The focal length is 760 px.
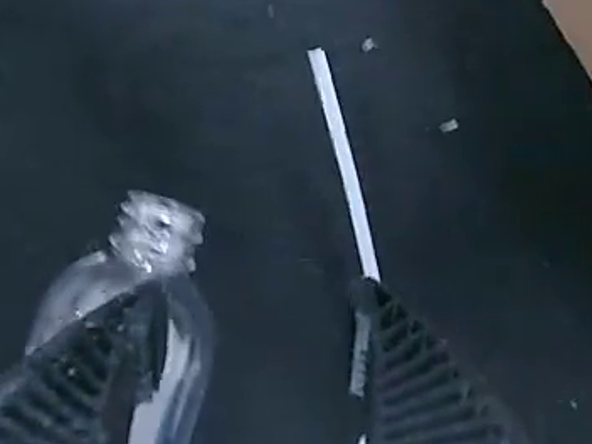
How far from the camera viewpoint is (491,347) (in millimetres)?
200

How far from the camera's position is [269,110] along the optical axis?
0.624ft

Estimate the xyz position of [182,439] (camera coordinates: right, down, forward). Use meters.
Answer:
(-0.029, 0.056, 0.198)

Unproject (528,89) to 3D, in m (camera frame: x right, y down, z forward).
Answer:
(0.057, -0.033, 0.193)

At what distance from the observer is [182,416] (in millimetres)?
195

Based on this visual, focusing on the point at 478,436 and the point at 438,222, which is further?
the point at 438,222

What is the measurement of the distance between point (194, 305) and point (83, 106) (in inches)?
2.26

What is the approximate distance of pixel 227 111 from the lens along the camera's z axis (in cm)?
19.0

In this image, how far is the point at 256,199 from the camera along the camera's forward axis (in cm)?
19.2

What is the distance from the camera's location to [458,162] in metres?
0.19

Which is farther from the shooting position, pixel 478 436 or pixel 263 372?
pixel 263 372

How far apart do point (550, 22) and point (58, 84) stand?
0.401 ft

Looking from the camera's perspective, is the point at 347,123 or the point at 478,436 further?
the point at 347,123

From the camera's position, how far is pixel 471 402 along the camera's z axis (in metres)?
0.10

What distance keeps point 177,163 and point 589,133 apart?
0.10 meters

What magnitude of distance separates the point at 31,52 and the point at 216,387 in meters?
0.10

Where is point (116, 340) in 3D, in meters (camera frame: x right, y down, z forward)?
(-0.027, 0.018, 0.115)

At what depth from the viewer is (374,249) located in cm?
19.5

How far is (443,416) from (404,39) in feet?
0.37

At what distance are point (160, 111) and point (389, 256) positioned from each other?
0.07 metres

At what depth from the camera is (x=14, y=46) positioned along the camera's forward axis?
185mm
